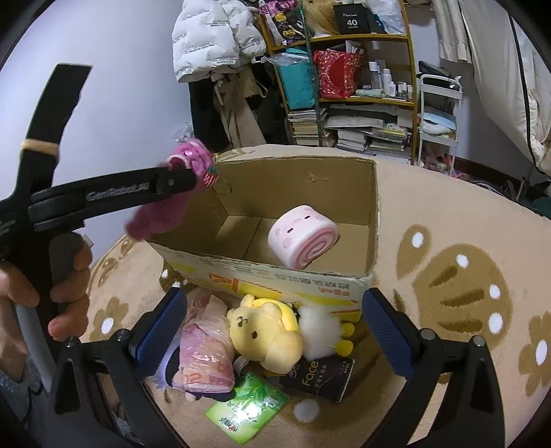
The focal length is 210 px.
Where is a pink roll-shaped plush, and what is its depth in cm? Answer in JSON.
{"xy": [303, 241], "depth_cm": 23.2}
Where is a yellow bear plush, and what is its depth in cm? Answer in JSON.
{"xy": [264, 338], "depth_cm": 15.9}
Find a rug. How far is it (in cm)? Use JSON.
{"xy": [447, 241], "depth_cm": 22.7}
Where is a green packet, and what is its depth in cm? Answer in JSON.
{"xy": [246, 410], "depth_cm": 14.4}
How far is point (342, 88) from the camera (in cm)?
80.1
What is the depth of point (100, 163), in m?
0.832
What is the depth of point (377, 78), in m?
0.736
